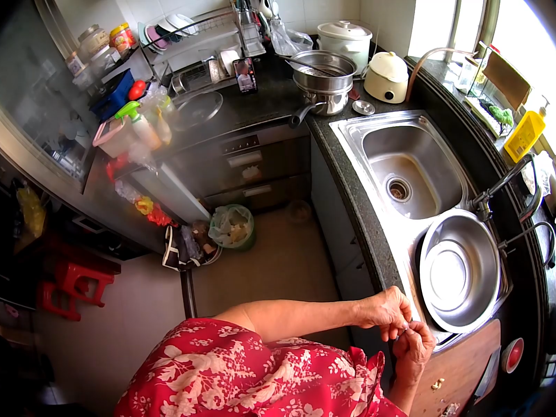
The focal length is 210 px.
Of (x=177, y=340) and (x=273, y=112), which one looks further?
(x=273, y=112)

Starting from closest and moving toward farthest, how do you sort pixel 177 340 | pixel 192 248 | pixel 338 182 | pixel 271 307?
1. pixel 177 340
2. pixel 271 307
3. pixel 338 182
4. pixel 192 248

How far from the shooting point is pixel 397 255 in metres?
0.465

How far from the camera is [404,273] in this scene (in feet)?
1.438

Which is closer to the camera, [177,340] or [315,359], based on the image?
[177,340]

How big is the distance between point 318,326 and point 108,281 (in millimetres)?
1834

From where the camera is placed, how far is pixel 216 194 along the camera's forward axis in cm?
108.8

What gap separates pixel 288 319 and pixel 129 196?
96.3 centimetres

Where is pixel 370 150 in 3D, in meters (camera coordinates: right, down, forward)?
(0.377, -0.236, 0.790)

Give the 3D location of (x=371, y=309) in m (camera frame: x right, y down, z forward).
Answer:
(0.142, 0.151, 0.274)

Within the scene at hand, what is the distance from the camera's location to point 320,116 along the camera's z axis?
27.04 inches

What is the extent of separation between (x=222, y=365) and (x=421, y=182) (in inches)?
34.81

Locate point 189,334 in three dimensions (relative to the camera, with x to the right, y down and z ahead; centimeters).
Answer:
(-9.5, 13.5, 18.5)

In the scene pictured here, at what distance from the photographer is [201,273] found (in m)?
1.311

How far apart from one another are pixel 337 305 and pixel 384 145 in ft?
2.359

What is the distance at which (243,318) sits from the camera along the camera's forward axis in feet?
0.955

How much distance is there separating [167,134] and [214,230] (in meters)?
0.608

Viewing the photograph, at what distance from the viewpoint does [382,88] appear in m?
0.661

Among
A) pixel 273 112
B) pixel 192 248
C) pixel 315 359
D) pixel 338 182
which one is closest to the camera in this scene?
pixel 315 359

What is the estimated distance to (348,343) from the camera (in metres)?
1.016

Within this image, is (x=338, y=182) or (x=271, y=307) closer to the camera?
(x=271, y=307)

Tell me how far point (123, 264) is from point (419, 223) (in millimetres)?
1931

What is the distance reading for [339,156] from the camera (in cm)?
60.2
